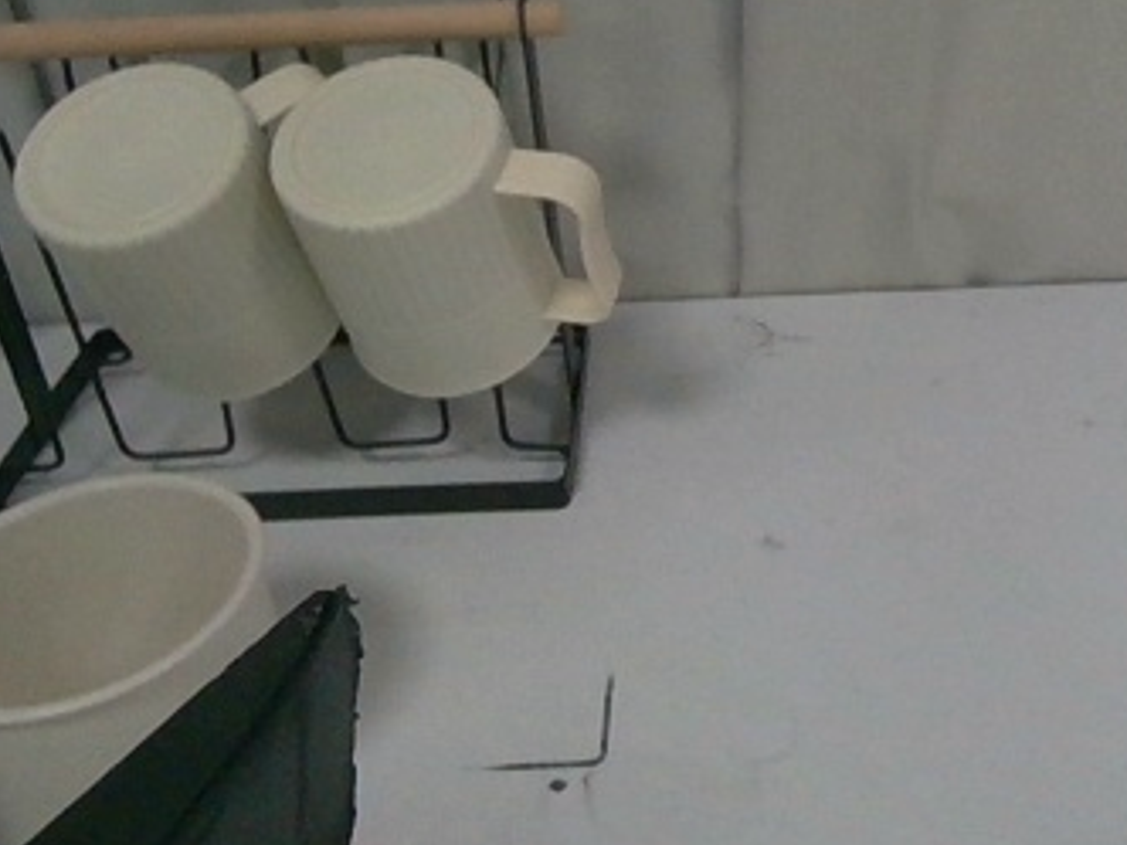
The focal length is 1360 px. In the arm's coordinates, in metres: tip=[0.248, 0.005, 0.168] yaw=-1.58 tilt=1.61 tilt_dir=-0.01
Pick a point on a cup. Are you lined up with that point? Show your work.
Cup: at (52, 670)
Where the gripper would land if it went straight down: below the picture
Error right in the picture ≈ -0.220 m
Error up in the picture ≈ 0.220 m
Picture right, in the arm's axes = (cos(yaw), sin(yaw)) = (cos(-1.58), sin(-1.58)) = (-0.009, -1.000)
Picture up, in the arm's axes = (-sin(yaw), cos(yaw)) = (1.000, -0.009)
Move = error right · picture right + error up · picture up = -0.220 · (-0.009, -1.000) + 0.220 · (1.000, -0.009) = (0.222, 0.218) m
New position = tip + move = (0.248, 0.005) + (0.222, 0.218) = (0.470, 0.223) m
Distance to move = √(0.222² + 0.218²) = 0.311 m
Lined up (within 0.02 m)? 0.311 ≥ 0.02, so no
